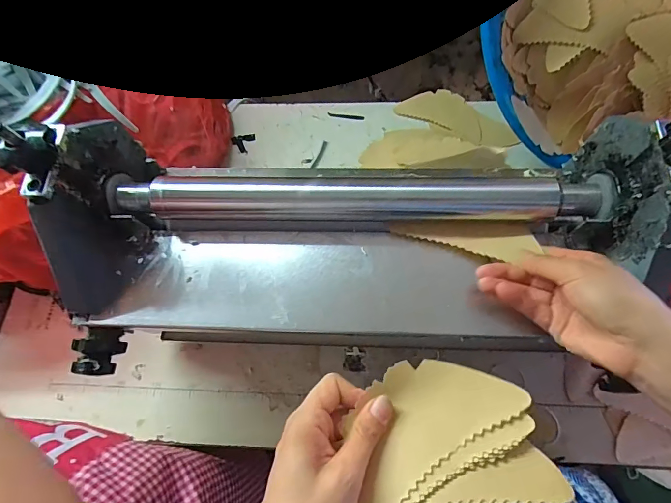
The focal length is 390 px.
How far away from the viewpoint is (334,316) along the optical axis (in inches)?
14.33

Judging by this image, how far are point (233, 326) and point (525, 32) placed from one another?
50.4 cm

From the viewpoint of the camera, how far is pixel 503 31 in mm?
484

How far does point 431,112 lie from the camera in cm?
63.5

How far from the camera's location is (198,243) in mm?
398

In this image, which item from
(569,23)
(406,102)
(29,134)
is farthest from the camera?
(406,102)

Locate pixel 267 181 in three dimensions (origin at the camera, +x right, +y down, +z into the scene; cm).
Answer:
(-6.7, -6.8, 38.6)

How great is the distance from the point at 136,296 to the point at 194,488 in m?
0.230

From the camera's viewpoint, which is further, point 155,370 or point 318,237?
point 155,370

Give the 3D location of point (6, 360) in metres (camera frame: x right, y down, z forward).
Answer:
(-0.468, 0.155, 0.576)

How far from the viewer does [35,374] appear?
0.568 m

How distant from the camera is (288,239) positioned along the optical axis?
38.8 cm

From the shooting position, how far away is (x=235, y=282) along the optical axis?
382 millimetres

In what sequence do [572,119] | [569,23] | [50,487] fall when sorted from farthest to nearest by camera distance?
[572,119] → [569,23] → [50,487]

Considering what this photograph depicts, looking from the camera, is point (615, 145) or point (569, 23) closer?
point (615, 145)

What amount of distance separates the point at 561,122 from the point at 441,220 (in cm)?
30.0

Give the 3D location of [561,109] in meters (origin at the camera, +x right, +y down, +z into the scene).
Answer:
(0.315, -0.198, 0.525)

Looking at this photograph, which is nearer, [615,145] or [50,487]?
[50,487]

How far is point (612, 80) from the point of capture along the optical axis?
0.491m

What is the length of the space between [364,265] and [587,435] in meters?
0.380

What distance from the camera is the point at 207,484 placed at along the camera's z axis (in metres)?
0.458

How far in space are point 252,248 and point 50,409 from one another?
0.404m

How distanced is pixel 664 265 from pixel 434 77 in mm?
664
